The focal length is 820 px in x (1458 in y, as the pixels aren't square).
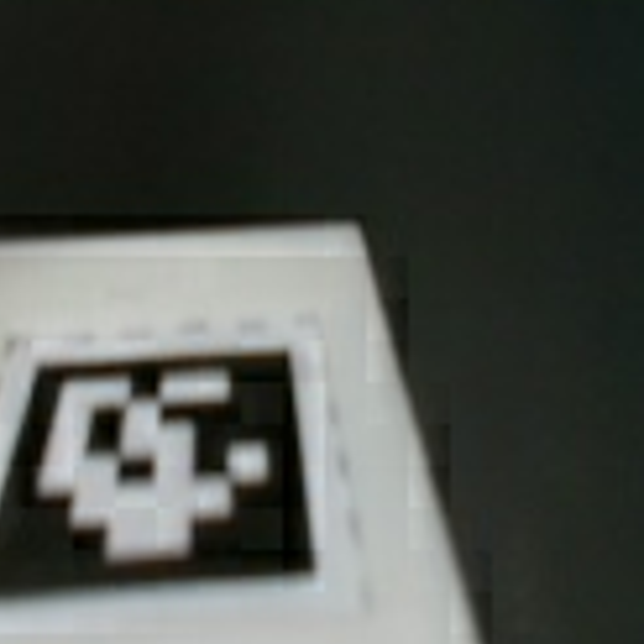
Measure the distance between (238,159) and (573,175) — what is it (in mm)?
54

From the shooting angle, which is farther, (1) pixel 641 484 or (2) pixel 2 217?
(1) pixel 641 484

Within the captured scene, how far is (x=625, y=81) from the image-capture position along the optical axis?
0.440 ft

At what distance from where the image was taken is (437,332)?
14.0 centimetres

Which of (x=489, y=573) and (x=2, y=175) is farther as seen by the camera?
(x=489, y=573)

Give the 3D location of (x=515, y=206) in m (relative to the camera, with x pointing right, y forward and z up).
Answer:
(0.031, 0.136, 0.010)

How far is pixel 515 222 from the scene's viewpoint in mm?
137

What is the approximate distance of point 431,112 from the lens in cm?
13.2

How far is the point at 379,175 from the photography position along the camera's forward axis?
0.436 feet

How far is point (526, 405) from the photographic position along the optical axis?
5.68 inches

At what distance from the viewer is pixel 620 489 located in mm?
150

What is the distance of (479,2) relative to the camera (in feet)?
0.423

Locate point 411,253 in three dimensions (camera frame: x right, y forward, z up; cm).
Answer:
(1.4, 13.6, 0.6)

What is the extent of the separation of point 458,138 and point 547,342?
0.085ft

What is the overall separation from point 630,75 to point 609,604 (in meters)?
0.054

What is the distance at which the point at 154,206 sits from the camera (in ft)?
0.426

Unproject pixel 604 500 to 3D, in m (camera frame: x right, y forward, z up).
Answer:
(0.049, 0.150, -0.018)

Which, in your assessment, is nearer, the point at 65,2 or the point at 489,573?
the point at 65,2

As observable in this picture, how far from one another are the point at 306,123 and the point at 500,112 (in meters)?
0.030

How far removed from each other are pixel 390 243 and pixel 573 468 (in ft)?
0.134
